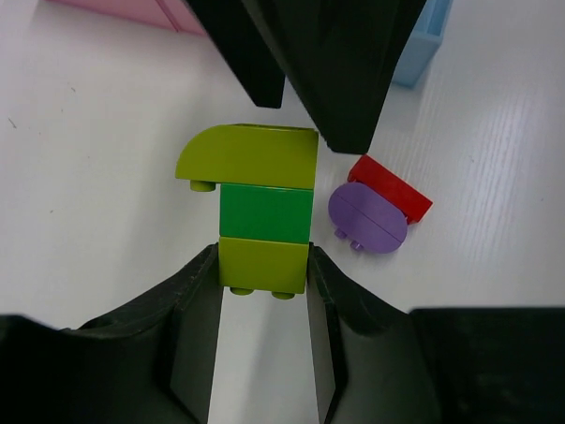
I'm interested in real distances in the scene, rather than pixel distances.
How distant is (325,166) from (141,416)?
0.863ft

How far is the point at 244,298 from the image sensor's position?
30.6 centimetres

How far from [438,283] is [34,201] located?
36.3cm

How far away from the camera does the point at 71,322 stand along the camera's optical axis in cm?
32.1

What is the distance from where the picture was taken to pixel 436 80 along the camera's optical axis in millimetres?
309

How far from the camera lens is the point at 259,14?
0.084 meters

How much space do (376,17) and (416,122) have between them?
236 mm

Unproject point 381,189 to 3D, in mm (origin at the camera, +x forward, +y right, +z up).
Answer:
(275, 74, 17)

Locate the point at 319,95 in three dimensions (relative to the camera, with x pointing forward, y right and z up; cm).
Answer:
(9.6, 1.0, 3.1)

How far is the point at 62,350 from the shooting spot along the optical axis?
1.71 inches

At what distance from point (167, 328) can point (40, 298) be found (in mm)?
322

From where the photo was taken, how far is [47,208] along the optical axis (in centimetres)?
33.5

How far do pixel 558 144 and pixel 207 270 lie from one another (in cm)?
31.1

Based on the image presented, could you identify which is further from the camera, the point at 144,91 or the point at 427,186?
the point at 144,91

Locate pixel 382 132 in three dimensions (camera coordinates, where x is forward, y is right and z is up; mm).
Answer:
(309, 84, 67)

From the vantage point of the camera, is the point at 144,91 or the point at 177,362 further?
the point at 144,91

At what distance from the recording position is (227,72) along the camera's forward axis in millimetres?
330

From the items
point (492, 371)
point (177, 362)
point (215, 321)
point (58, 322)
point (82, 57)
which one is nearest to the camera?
point (492, 371)

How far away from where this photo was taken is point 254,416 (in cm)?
29.5

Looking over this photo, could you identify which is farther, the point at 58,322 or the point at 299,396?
the point at 58,322

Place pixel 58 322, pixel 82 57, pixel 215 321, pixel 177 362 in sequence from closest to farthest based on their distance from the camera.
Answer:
pixel 177 362
pixel 215 321
pixel 58 322
pixel 82 57

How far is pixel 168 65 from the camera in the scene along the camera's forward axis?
33.7cm

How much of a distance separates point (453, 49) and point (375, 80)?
26.4 cm
